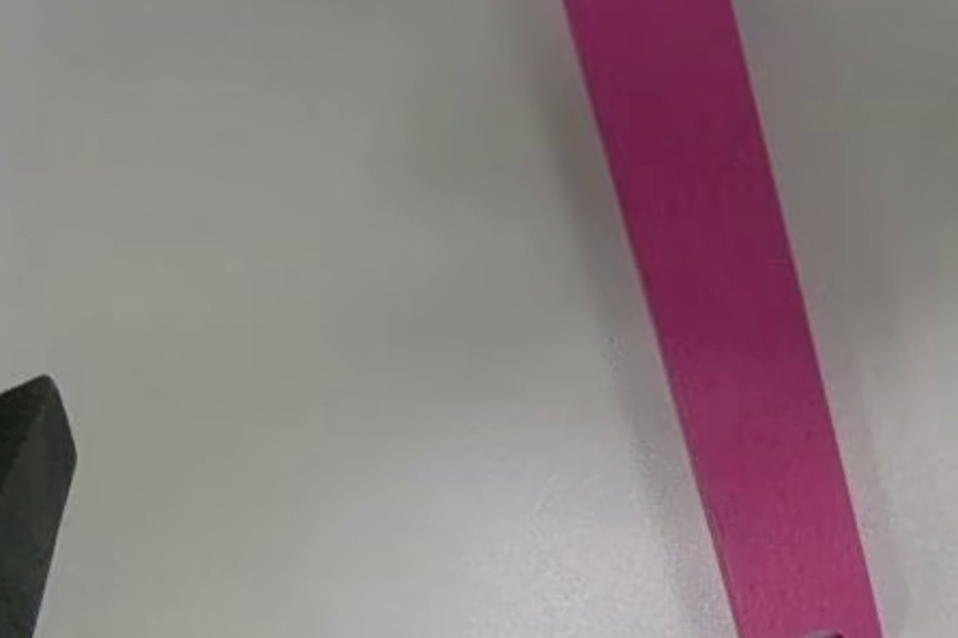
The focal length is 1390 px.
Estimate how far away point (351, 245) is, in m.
0.168
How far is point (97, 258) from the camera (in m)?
0.167
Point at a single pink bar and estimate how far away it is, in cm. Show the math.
Location: (688, 215)
Edges: (623, 228), (776, 185)
Size in pixels = √((776 − 623)² + (228 − 185)²) = 159 px
True size ≈ 1.9 cm
Depth = focal length × true size / size in pixels = 1390 × 1.9 / 159 = 16.6 cm
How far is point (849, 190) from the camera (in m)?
0.169
